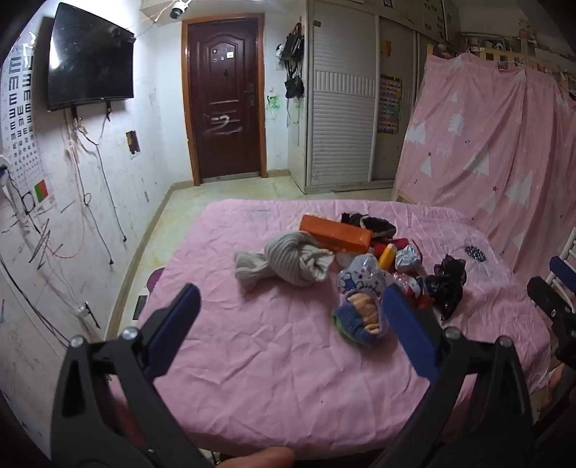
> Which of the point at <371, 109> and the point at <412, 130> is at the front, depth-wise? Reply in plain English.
The nearer one is the point at <412, 130>.
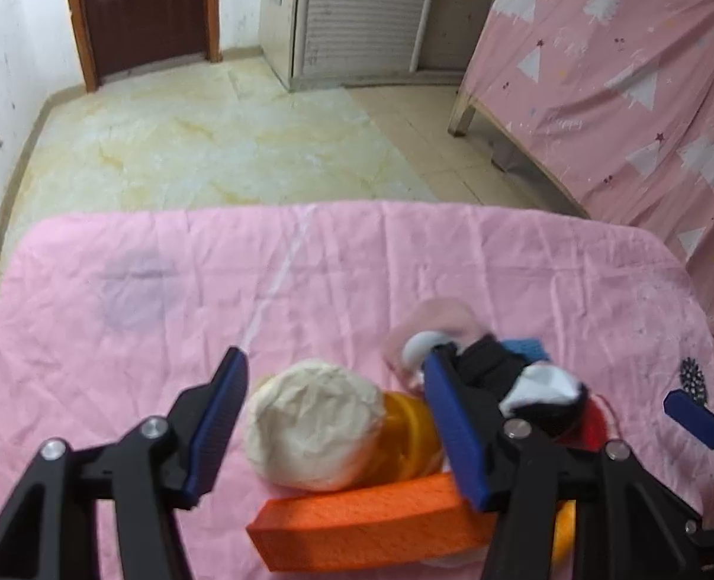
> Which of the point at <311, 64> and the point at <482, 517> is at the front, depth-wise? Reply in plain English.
The nearer one is the point at <482, 517>.
